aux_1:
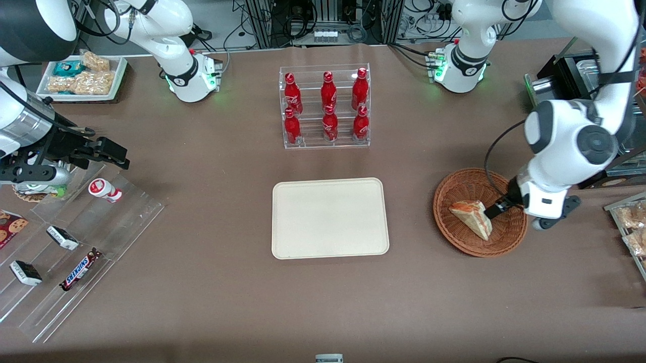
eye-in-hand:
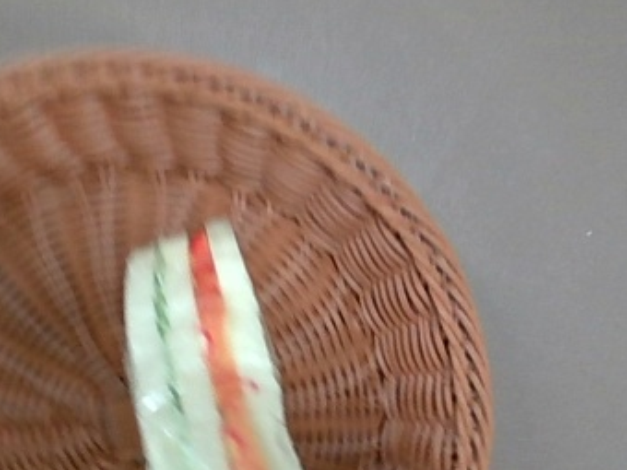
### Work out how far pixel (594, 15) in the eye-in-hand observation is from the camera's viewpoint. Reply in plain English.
Pixel (594, 15) in the eye-in-hand observation sits about 13.3 inches away.

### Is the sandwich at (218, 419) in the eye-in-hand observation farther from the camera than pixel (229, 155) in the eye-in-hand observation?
No.

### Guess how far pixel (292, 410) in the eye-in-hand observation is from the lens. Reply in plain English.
It's roughly 12.3 inches from the lens.

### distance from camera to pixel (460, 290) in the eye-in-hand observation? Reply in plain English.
The depth is 11.0 inches.

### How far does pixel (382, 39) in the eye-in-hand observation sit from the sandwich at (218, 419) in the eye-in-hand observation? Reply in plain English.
I'd say 7.4 inches.

